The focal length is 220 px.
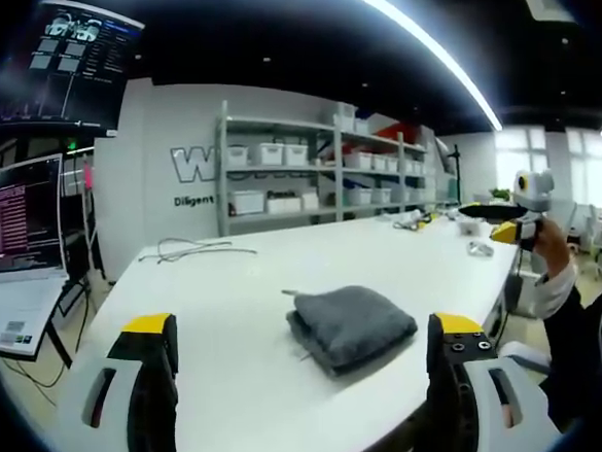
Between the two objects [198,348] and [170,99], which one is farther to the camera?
[170,99]

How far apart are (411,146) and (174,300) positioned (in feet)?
16.21

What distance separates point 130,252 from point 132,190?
822 mm

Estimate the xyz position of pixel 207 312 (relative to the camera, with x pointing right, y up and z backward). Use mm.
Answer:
(-212, -197, -436)

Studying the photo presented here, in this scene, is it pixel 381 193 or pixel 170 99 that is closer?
pixel 170 99

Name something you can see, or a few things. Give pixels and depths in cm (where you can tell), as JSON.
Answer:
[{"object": "white wall", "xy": [164, 150], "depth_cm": 251.7}, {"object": "screens", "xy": [20, 217]}, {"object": "shelving", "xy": [318, 166], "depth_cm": 300.8}]

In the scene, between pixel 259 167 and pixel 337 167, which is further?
pixel 337 167

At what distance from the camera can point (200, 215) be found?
2959 mm

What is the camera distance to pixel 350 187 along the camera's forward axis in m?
4.60

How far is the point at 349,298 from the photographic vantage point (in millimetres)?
395

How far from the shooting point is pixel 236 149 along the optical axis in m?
2.54

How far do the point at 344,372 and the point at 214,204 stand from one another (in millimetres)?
3139

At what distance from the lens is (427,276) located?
0.57 metres

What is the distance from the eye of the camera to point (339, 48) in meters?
2.31

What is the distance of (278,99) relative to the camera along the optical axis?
3.32 meters

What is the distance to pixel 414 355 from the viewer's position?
0.27 m

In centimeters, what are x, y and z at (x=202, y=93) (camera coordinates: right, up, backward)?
(-151.7, 202.5, -264.3)

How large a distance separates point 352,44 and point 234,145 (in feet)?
7.61
